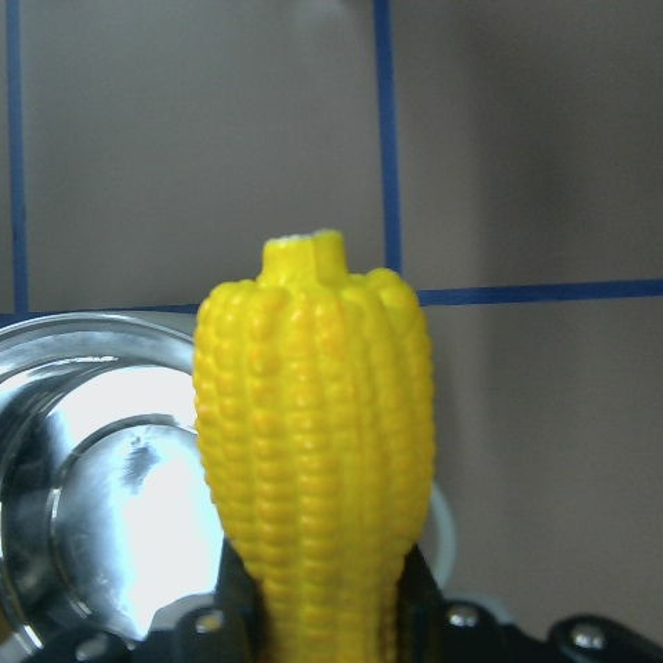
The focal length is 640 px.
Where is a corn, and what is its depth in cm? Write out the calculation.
Pixel: (314, 369)
Edge pixels: (200, 446), (433, 446)
Apparent size = 433 - 200 = 233 px
Real size ≈ 4.4 cm
Distance from the camera = focal length × real size / apparent size = 640 × 4.4 / 233 = 12.1 cm
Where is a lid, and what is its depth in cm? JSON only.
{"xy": [32, 507], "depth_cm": 36.0}
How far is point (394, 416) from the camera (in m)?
0.115
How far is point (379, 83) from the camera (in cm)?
38.9
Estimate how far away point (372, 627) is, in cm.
12.5
